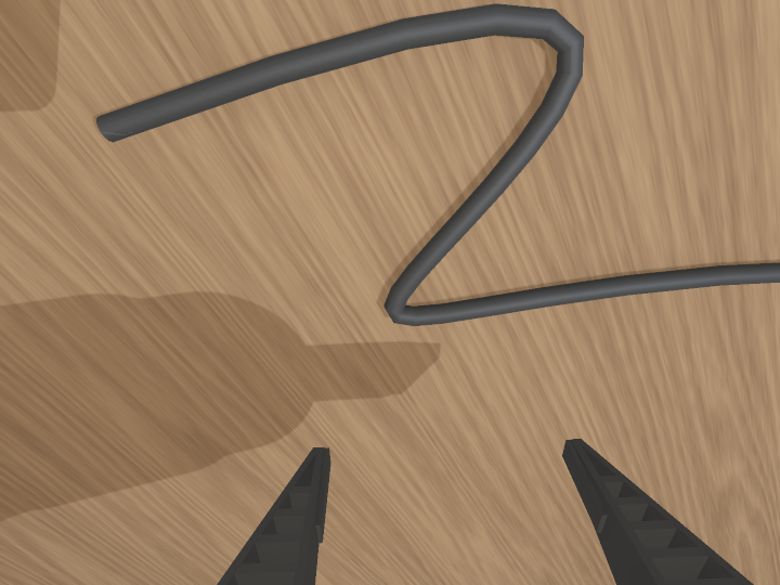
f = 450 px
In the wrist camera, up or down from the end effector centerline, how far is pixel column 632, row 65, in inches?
up by 3.4 inches

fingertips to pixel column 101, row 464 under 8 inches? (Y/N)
Y

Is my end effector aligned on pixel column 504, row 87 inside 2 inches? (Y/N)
N

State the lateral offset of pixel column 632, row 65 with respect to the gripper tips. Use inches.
right by 2.1 inches

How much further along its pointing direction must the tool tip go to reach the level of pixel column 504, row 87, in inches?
2.0 inches

